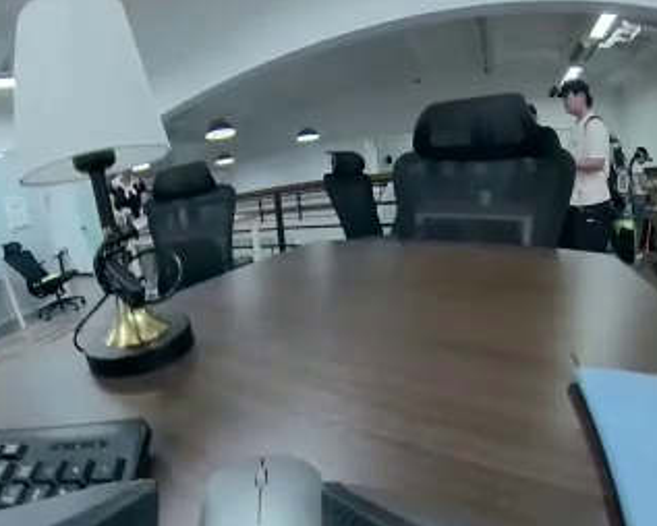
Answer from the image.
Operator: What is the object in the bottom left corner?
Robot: A black keyboard.
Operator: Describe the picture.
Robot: A wide-angle view across a brown table with a lamp and a keyboard on it, with black office chairs around it and people standing in the background.
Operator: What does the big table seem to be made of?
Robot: It seems to be made of wood or a wood-look laminate.
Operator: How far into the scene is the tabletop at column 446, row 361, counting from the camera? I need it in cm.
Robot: 27.4
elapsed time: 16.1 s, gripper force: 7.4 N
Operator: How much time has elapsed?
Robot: The elapsed time is 16.1 s.
